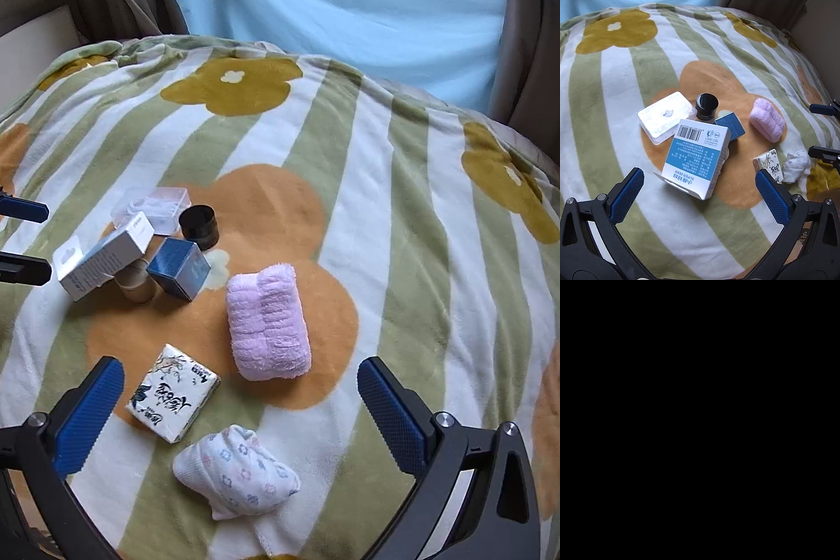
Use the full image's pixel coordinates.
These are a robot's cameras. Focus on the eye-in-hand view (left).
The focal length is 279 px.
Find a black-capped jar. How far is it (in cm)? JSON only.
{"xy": [200, 225], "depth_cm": 24.6}
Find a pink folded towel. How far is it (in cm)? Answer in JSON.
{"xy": [267, 324], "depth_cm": 18.7}
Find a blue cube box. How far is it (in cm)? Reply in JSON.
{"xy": [178, 267], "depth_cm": 21.3}
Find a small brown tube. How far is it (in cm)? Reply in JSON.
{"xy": [139, 284], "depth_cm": 22.5}
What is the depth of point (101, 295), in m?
0.243
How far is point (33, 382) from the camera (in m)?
0.210
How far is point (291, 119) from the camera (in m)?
0.348
